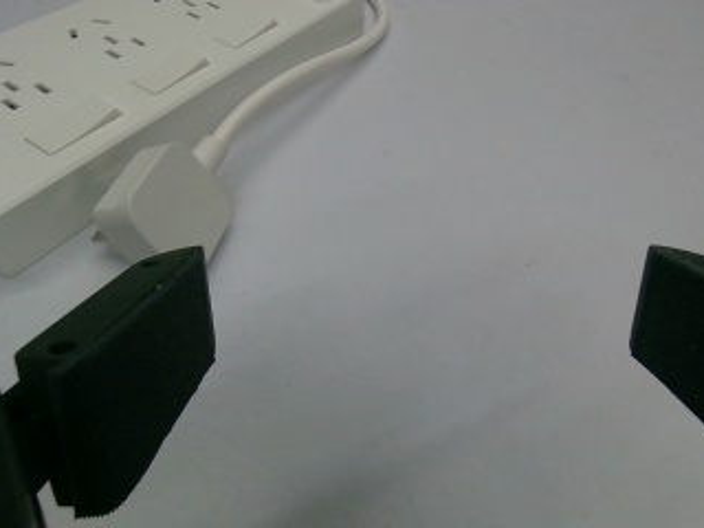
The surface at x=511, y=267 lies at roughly 0.178 m from the camera.
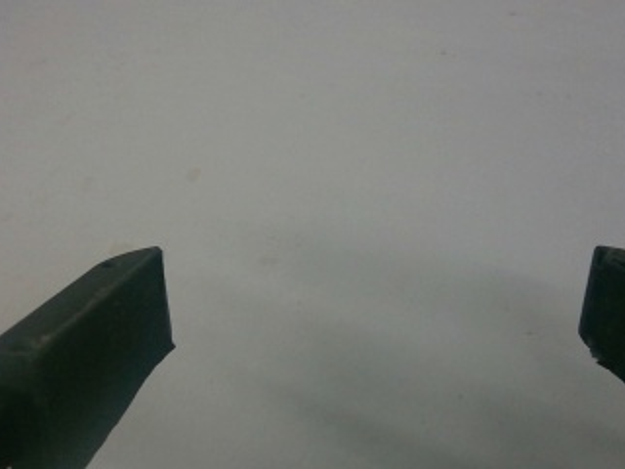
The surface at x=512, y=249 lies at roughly 0.143 m from the camera.
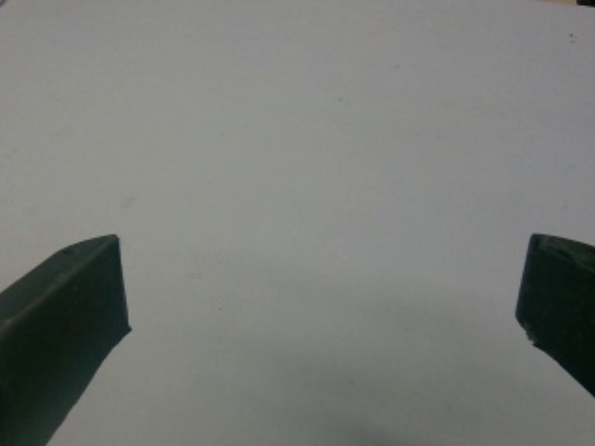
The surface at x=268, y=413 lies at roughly 0.136 m from the camera.
